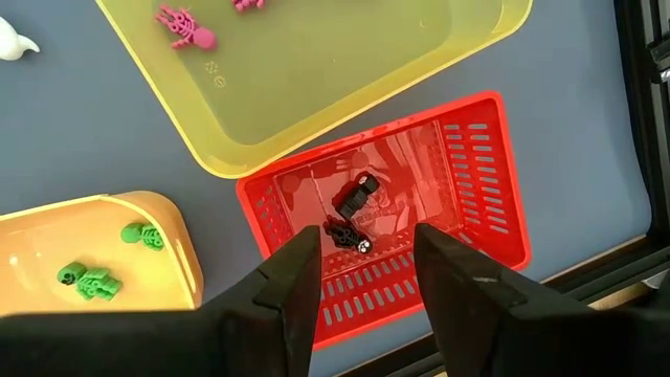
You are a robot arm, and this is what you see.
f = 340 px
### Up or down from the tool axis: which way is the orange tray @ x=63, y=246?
The gripper should go down.

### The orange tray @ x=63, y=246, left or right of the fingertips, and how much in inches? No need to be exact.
7 inches left, more or less.

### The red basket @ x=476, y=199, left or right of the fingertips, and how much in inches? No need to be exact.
3 inches right, more or less.

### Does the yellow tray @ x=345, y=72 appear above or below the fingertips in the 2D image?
In the 2D image, the yellow tray @ x=345, y=72 is above the fingertips.

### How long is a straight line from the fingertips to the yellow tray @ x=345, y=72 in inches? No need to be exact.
Distance is 6 inches.

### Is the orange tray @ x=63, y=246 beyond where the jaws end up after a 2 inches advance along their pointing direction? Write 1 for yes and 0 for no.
1

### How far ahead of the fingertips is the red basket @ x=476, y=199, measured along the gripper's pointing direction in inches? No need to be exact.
Still 5 inches.

